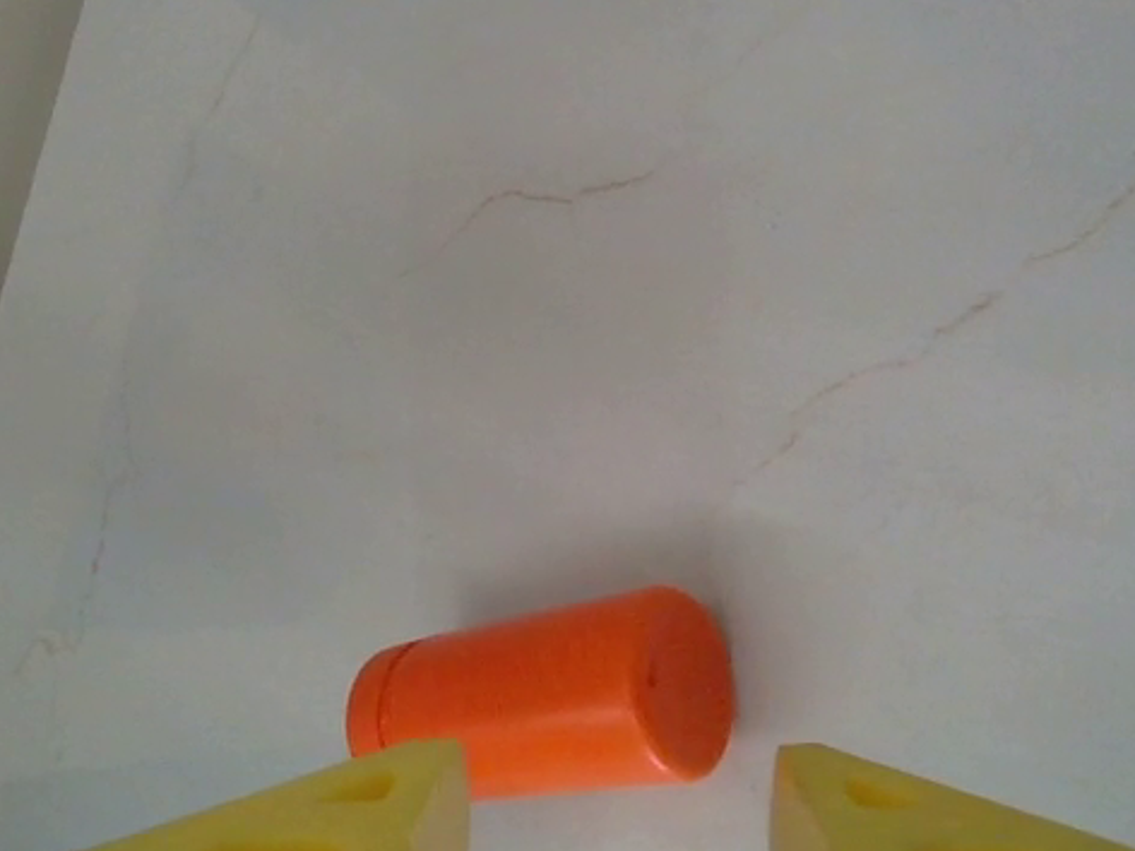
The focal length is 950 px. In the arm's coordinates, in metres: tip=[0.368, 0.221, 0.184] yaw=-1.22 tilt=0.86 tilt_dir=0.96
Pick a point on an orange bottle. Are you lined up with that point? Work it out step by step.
Orange bottle: pixel (592, 695)
Where the gripper would land if lowered vertically: (996, 702)
Error right in the picture ≈ -0.086 m
Error up in the picture ≈ 0.001 m
Picture right, in the arm's axes = (cos(yaw), sin(yaw)) = (cos(-1.22), sin(-1.22)) = (0.344, -0.939)
Picture up, in the arm's axes = (-sin(yaw), cos(yaw)) = (0.939, 0.344)
Move = error right × picture right + error up × picture up = -0.086 × (0.344, -0.939) + 0.001 × (0.939, 0.344) = (-0.029, 0.081) m
Goal = tip + move = (0.368, 0.221) + (-0.029, 0.081) = (0.339, 0.302) m
Distance to move = √((-0.029)² + 0.081²) = 0.086 m
Lined up (within 0.02 m)? 0.086 ≥ 0.02, so no
